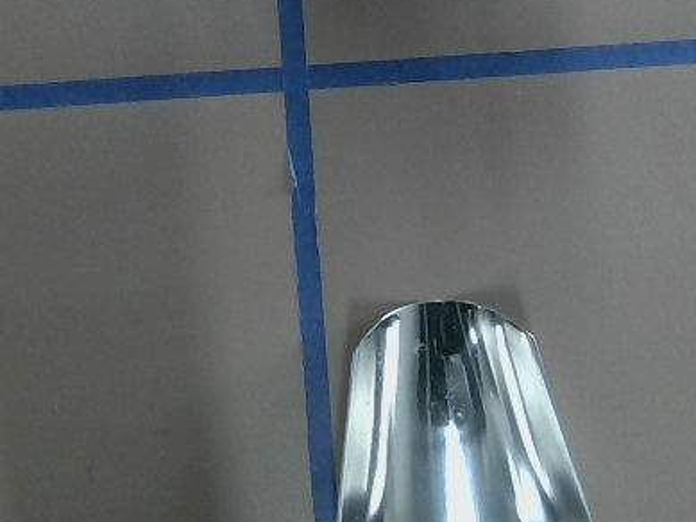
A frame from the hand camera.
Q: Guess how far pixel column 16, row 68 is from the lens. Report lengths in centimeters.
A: About 33.0 cm
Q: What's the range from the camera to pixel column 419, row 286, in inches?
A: About 13.3 in
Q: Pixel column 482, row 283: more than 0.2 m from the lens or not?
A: Yes
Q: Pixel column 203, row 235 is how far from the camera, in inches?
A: About 13.2 in
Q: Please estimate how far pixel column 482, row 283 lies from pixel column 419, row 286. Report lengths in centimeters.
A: About 2.6 cm
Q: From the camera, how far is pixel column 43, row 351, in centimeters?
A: About 33.9 cm
